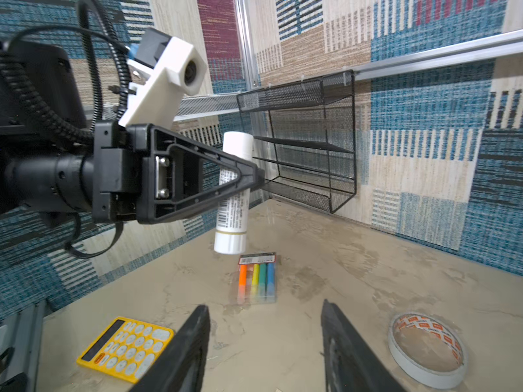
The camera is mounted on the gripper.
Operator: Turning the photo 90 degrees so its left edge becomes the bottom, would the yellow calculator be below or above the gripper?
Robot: below
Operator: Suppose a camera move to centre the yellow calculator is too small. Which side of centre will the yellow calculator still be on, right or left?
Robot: left
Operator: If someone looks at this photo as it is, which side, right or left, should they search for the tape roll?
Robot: right
